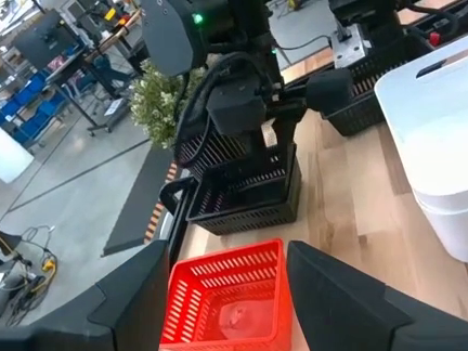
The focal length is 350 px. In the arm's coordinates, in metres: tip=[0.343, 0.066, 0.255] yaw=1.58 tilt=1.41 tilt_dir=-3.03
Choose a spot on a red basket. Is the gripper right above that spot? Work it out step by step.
Red basket: at (232, 311)
Where the gripper would land: below the image
Error right in the image ~ -0.121 m
Error up in the image ~ 0.204 m
Image right, in the arm's axes = (cos(yaw), sin(yaw)) = (cos(1.58), sin(1.58)) = (-0.009, 1.000)
Image up, in the arm's axes = (-sin(yaw), cos(yaw)) = (-1.000, -0.009)
Move = error right * image right + error up * image up = -0.121 * (-0.009, 1.000) + 0.204 * (-1.000, -0.009) = (-0.203, -0.123) m
Goal = tip + move = (0.343, 0.066) + (-0.203, -0.123) = (0.140, -0.057) m
Length of the move = sqrt((-0.203)**2 + (-0.123)**2) = 0.237 m
Lined up (within 0.02 m)? 0.237 >= 0.02, so no
